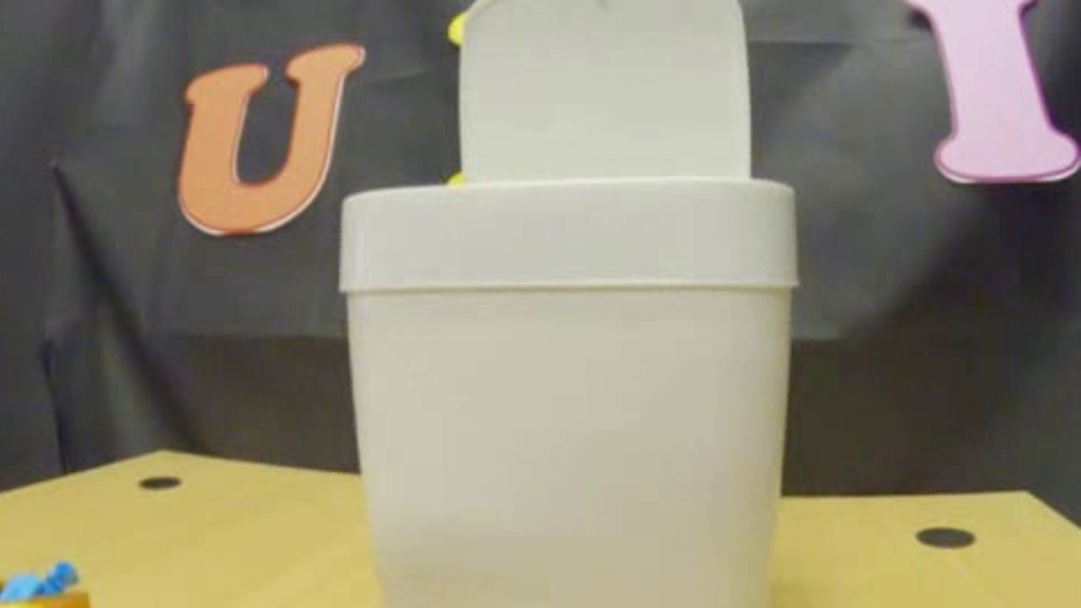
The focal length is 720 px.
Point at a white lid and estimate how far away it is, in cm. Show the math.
Location: (509, 233)
Opposite edges: (342, 237), (792, 232)
Apparent size = √((792 - 342)² + (237 - 232)²) = 450 px
Real size ≈ 18.9 cm
Depth = focal length × real size / apparent size = 720 × 18.9 / 450 = 30.2 cm
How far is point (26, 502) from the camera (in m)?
0.649
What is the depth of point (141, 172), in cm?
94.6
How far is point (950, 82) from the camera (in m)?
0.663
